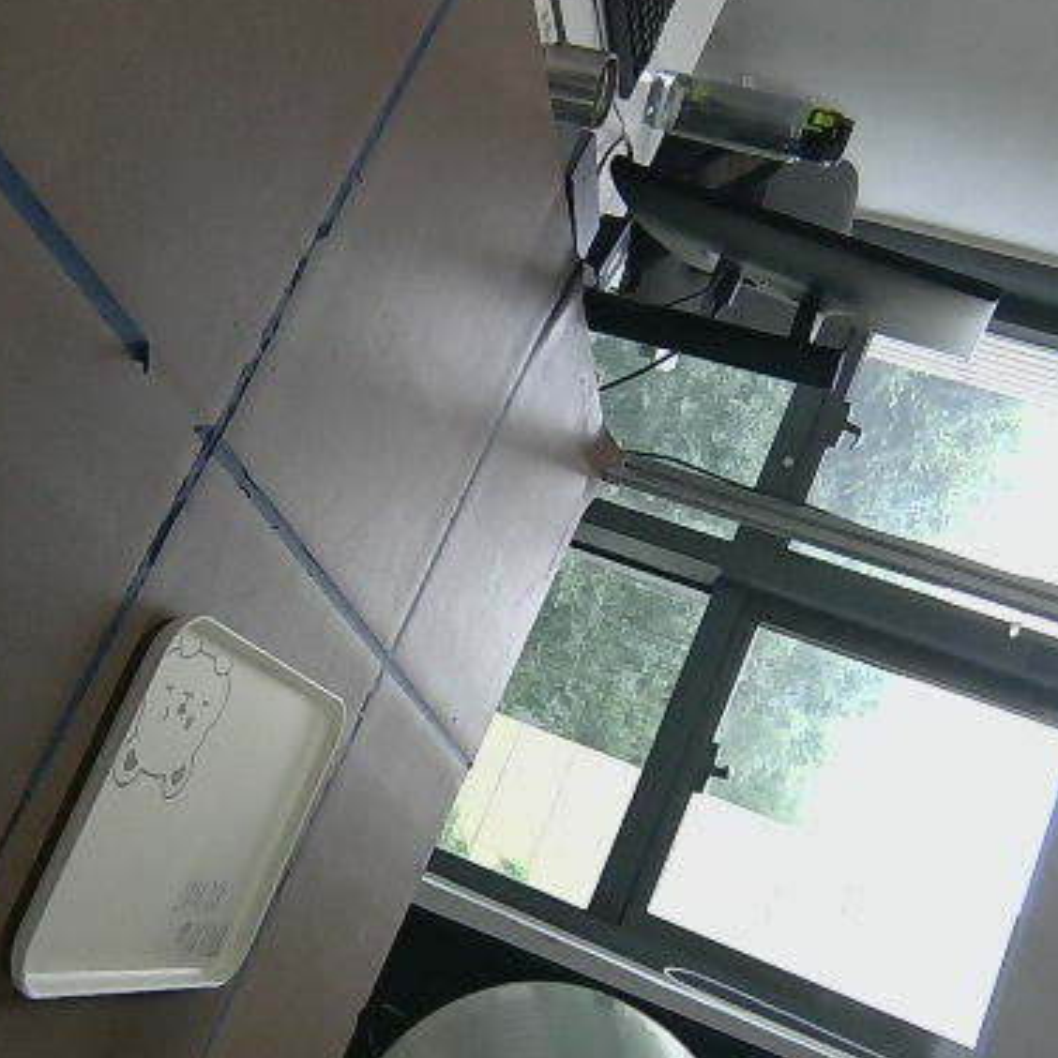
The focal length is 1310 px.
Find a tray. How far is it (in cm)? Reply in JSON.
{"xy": [181, 834], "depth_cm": 80.6}
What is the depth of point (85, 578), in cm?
61.9
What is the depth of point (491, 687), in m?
1.404
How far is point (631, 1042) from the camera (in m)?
0.167
